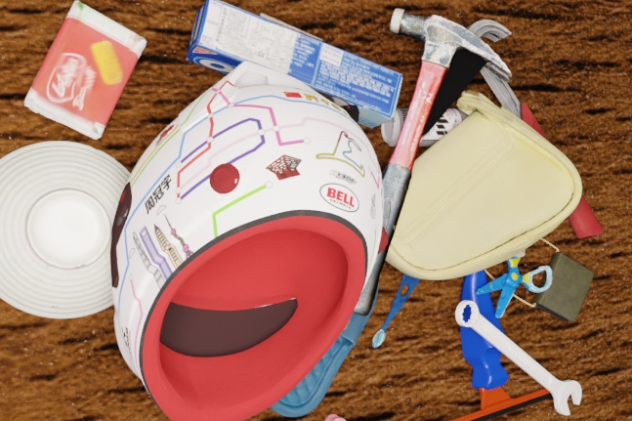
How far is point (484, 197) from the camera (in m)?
0.97
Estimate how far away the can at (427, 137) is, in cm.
103.7
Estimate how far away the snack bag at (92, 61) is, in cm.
88.0
